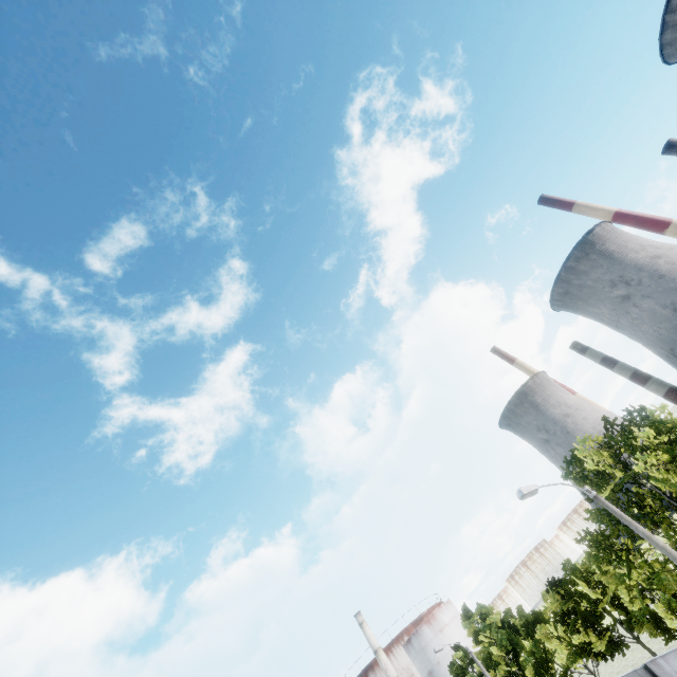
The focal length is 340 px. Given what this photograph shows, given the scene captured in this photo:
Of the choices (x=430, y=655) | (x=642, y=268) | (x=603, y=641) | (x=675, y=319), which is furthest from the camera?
(x=642, y=268)

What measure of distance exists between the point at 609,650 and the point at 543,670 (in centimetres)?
668

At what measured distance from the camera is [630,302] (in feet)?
244

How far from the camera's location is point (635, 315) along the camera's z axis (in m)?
74.6

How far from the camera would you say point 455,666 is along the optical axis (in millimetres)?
38125

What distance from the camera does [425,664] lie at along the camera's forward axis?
205 ft

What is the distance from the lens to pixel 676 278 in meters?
68.7

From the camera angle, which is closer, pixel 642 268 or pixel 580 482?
pixel 580 482

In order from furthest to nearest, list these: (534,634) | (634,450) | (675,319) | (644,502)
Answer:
(675,319) → (534,634) → (644,502) → (634,450)

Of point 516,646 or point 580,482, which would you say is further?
point 516,646

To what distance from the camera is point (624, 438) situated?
16125mm

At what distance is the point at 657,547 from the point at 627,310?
8433cm

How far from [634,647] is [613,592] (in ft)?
66.2

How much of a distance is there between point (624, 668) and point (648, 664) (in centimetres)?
2725

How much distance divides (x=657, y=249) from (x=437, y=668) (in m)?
95.2

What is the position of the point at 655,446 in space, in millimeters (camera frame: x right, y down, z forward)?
(14587, 4992, 15586)

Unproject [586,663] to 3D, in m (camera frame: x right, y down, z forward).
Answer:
(16.88, 22.13, 23.03)

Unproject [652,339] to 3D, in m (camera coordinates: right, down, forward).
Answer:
(68.22, 0.12, 73.62)

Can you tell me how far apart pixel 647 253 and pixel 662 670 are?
86556 mm

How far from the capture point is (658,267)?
7144 centimetres

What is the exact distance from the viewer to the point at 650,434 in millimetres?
16109

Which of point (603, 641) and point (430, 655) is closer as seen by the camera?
point (603, 641)

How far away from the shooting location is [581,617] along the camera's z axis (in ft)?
71.6
